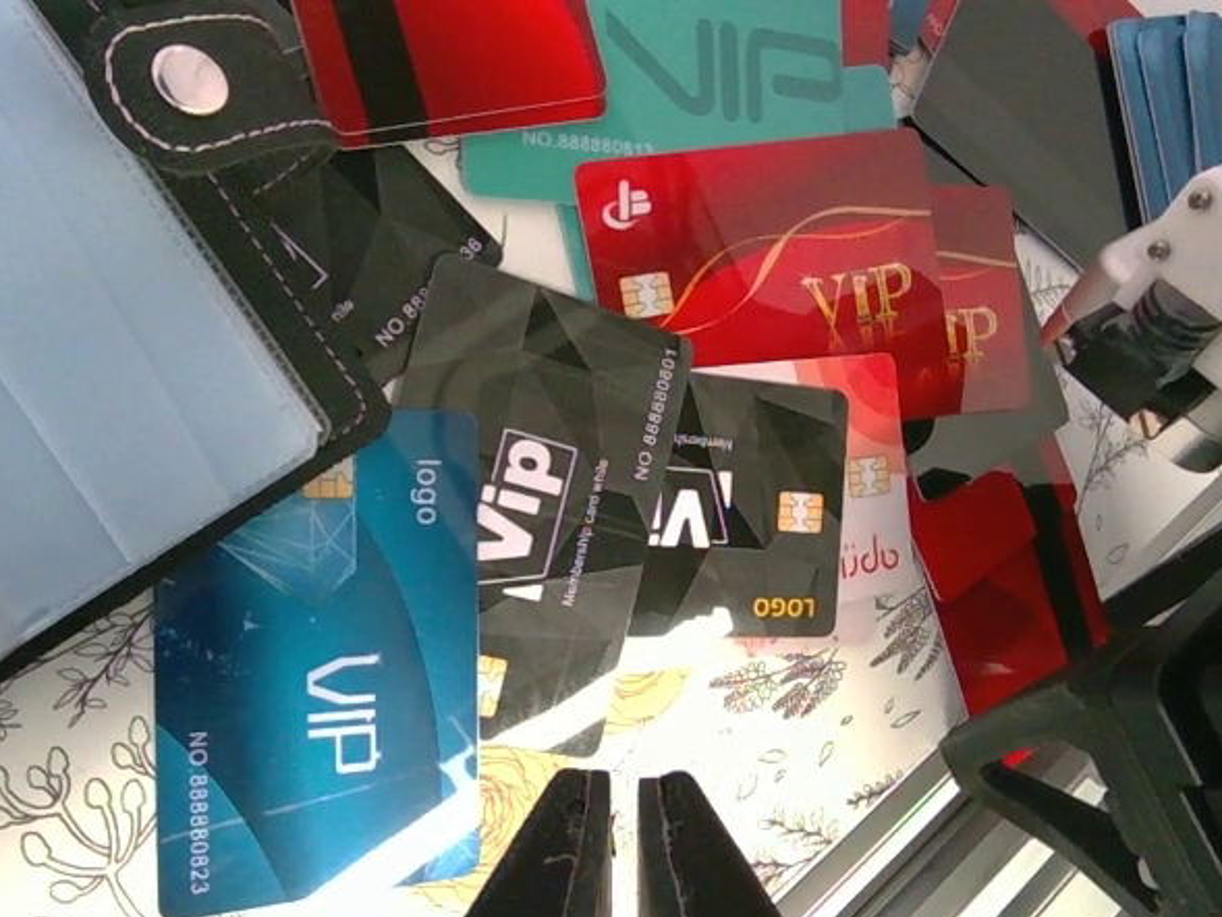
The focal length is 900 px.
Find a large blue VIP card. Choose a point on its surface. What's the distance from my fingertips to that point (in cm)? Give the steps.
Where the fingertips would meet: at (629, 820), depth ≈ 9.5 cm
Large blue VIP card: at (318, 693), depth ≈ 15.4 cm
Forward = object depth - fingertip depth = 15.4 - 9.5 = 5.9 cm
Right of the fingertips ≈ -5.2 cm
Down from the fingertips ≈ 0.0 cm
Distance = sqrt(forward^2 + right^2 + down^2) = sqrt(5.9^2 + (-5.2)^2 + 0.0^2) = 7.9 cm
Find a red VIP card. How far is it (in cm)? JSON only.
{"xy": [764, 243], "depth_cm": 19.0}
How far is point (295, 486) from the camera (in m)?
0.148
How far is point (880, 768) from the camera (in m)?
0.208
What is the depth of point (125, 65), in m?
0.114
